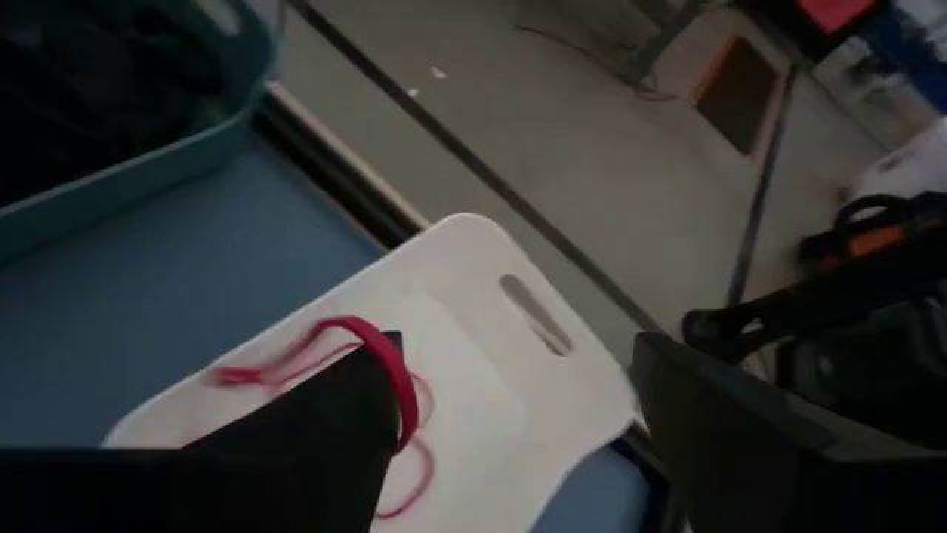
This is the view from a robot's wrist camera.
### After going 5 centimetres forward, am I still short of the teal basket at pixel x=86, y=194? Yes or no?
Yes.

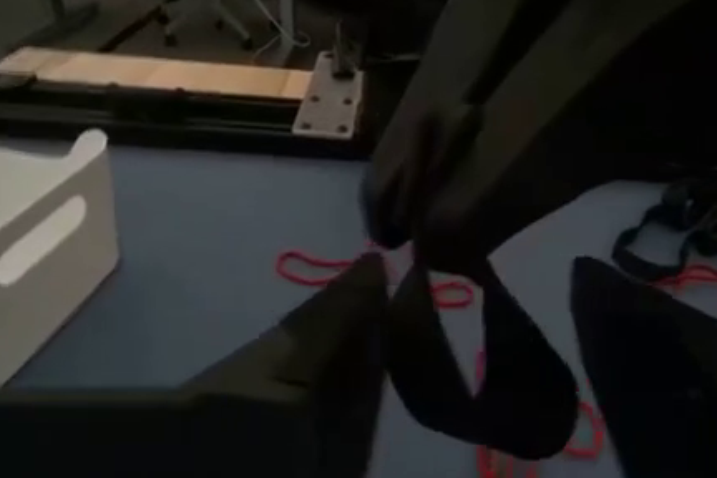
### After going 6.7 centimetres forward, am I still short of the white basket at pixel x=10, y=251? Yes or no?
Yes.

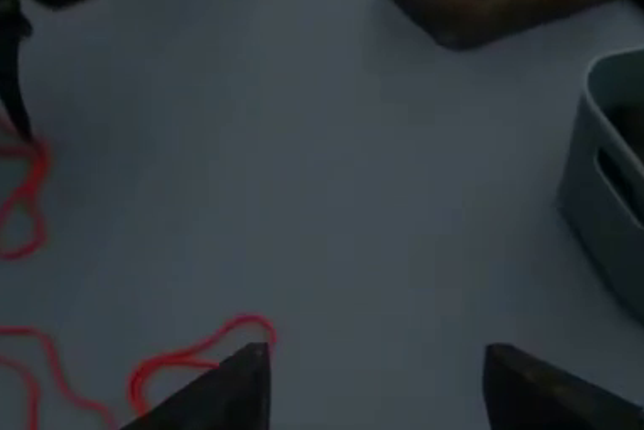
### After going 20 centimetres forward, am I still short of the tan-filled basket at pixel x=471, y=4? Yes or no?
Yes.

